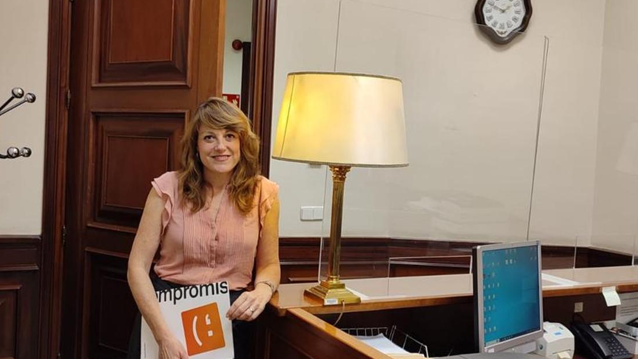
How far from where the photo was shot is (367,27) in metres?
3.11

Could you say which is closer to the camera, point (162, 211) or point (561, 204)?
point (162, 211)

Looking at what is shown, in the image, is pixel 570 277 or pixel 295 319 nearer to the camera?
pixel 295 319

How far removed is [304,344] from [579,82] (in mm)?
2783

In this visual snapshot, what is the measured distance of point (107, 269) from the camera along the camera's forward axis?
109 inches

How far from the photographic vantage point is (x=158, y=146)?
8.70 ft

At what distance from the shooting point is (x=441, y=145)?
10.4 ft

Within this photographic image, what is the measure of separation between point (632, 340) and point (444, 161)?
129 centimetres

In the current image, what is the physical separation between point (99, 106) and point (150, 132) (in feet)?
0.97

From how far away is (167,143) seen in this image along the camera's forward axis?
104 inches

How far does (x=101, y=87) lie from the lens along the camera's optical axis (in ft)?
9.02

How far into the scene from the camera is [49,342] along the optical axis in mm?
2860

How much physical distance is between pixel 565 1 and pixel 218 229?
9.64ft

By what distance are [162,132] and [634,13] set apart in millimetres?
2858

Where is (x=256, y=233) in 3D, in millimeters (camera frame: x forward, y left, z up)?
(1881, 187, -163)

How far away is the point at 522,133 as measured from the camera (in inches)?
137

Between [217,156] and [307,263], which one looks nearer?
[217,156]

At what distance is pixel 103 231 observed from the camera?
274 cm

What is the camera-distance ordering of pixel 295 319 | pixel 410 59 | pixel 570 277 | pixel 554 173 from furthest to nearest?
pixel 554 173, pixel 410 59, pixel 570 277, pixel 295 319

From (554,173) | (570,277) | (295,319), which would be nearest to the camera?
(295,319)

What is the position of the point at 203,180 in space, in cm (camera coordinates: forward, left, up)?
(188, 35, 0)

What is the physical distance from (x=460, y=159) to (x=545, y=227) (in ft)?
2.66

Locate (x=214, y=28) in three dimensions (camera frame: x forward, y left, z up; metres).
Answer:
(2.51, 0.42, 0.61)
